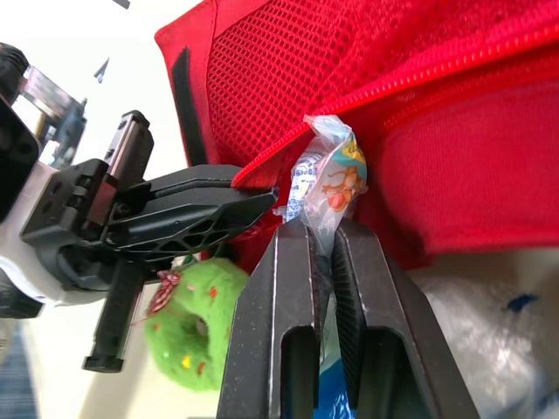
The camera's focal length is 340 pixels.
<question>What depth does the camera see the packet at <328, 180> at (inches)? Roughly is fine.</question>
<answer>3 inches</answer>
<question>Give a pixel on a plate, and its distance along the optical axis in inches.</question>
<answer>no plate visible</answer>
